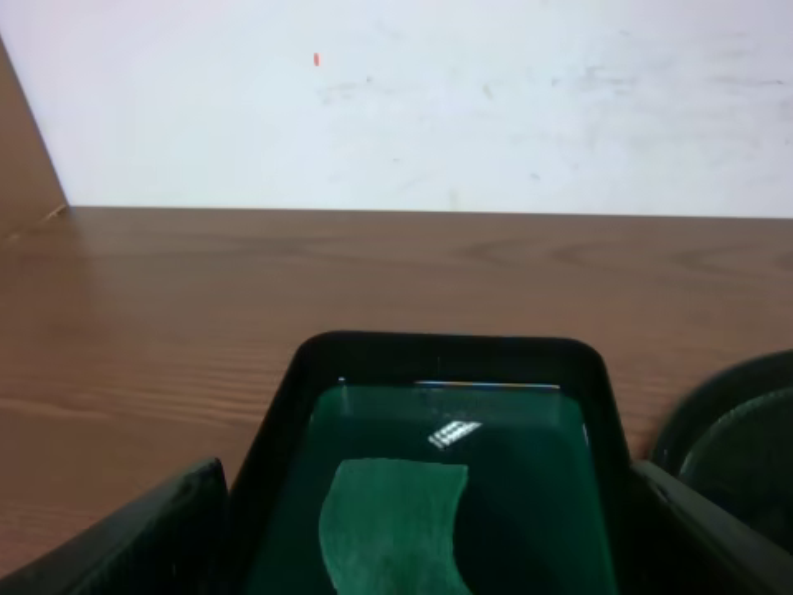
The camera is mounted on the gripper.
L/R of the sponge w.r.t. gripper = Left
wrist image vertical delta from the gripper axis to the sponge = Down 12.4 centimeters
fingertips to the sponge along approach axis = 10.2 centimeters
